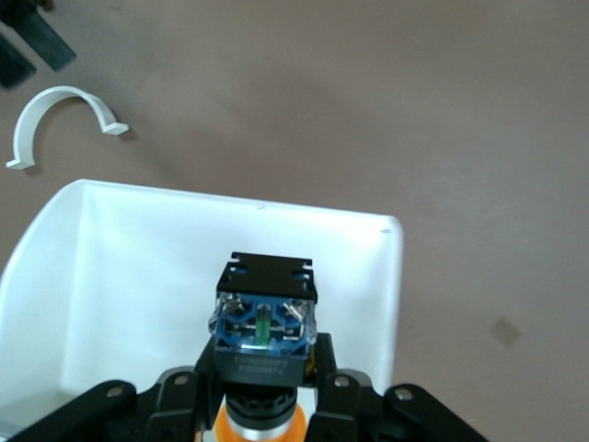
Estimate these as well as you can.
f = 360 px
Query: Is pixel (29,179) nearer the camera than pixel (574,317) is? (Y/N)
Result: N.
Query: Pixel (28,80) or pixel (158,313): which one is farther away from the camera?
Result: Pixel (28,80).
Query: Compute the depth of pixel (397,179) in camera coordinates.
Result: 44.5 cm.
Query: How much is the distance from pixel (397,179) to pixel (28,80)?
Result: 57.9 cm.
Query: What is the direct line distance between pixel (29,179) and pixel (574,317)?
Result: 77.6 cm.
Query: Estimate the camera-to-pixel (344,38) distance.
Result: 45.5 cm.
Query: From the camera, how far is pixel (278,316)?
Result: 13.1 cm.
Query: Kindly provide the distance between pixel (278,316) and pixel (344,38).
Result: 42.8 cm.
